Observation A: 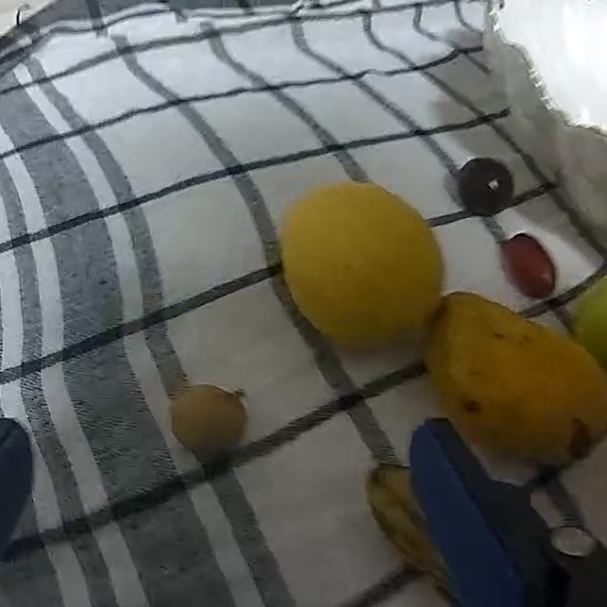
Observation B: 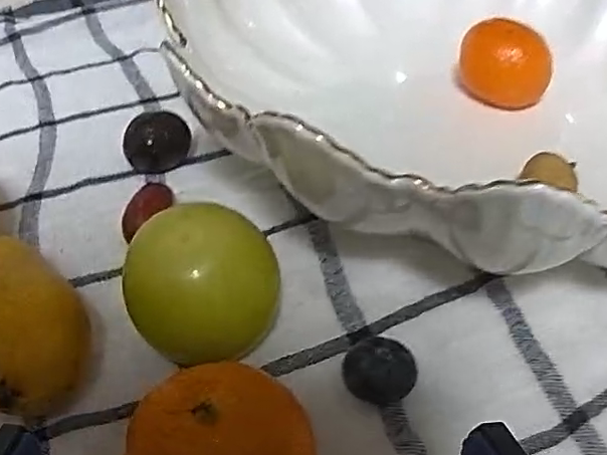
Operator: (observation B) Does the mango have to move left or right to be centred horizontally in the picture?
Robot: right
